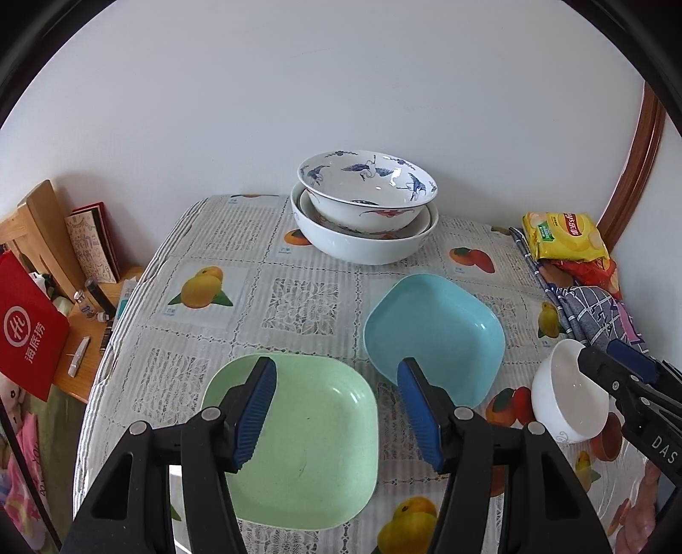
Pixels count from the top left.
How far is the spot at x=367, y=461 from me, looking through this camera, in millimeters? 171 mm.
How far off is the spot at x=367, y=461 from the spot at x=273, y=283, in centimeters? 22.1 cm.
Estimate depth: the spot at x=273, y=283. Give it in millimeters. 309 mm.
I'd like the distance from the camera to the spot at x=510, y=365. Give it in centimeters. 25.8 cm.
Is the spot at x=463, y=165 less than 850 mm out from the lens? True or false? True.
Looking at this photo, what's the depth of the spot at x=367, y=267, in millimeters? 340 mm.
